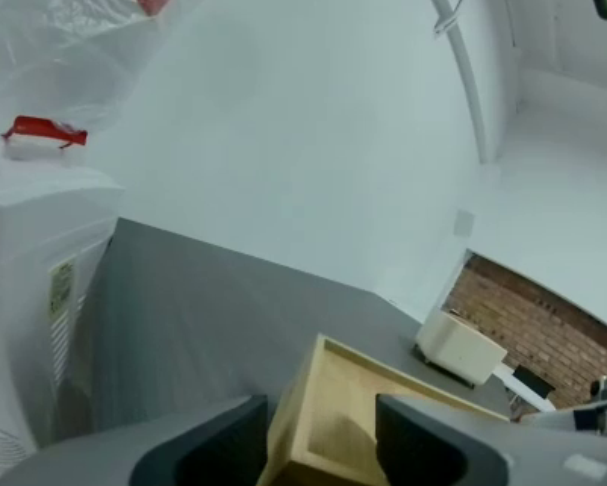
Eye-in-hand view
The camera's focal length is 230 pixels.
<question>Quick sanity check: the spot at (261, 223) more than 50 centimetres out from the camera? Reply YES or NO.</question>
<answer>YES.</answer>
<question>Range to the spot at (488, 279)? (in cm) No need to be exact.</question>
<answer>143 centimetres.</answer>
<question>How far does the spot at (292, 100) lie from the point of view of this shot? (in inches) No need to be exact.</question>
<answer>23 inches.</answer>
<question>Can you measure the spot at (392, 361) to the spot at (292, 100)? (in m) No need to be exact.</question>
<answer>0.66 metres.</answer>
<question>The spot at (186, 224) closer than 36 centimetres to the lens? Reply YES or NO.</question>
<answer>NO.</answer>
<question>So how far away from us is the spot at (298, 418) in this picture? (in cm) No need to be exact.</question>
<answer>7 centimetres.</answer>
